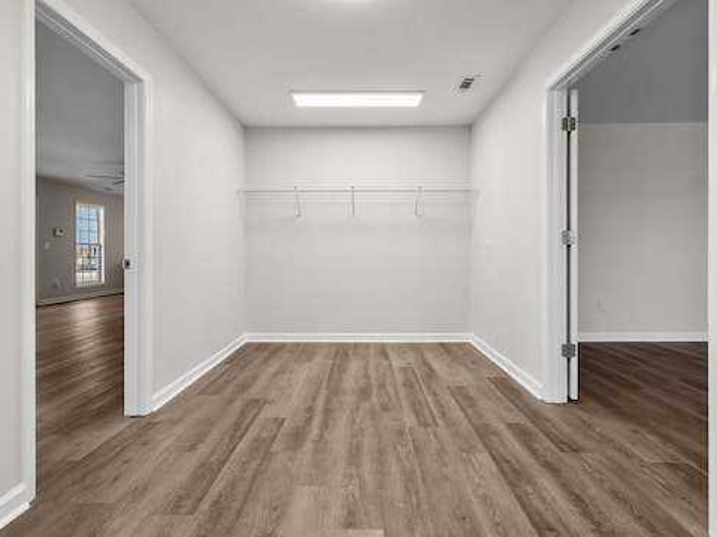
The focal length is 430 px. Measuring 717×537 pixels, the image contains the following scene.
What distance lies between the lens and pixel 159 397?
273 centimetres

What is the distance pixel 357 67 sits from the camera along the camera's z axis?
3.37 metres

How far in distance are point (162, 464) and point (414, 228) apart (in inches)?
139

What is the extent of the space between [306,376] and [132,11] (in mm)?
2731

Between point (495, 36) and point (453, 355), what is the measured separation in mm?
2761

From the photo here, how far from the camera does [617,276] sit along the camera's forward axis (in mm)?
4923

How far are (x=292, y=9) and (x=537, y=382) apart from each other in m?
2.89

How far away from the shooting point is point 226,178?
165 inches

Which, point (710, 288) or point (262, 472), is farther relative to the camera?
point (262, 472)

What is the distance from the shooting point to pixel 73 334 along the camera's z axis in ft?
17.1

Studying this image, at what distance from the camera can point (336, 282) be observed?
4849 millimetres

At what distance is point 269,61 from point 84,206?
8.45 metres

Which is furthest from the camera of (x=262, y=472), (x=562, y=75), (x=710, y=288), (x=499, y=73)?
(x=499, y=73)

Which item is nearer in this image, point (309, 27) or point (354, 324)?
point (309, 27)

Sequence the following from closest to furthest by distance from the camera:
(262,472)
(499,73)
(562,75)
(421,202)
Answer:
(262,472), (562,75), (499,73), (421,202)

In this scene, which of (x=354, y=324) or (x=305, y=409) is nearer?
(x=305, y=409)

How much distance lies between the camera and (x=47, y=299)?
846 cm

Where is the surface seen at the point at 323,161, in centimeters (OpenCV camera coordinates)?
(-40, -120, 482)

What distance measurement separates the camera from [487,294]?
13.8 ft

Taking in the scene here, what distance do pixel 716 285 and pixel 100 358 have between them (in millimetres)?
4523

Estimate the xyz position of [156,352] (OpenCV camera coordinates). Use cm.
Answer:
(-129, 54, 271)

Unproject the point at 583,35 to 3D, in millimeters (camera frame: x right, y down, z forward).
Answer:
(1260, -1311, 2414)

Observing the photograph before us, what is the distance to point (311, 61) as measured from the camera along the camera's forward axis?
10.7 ft
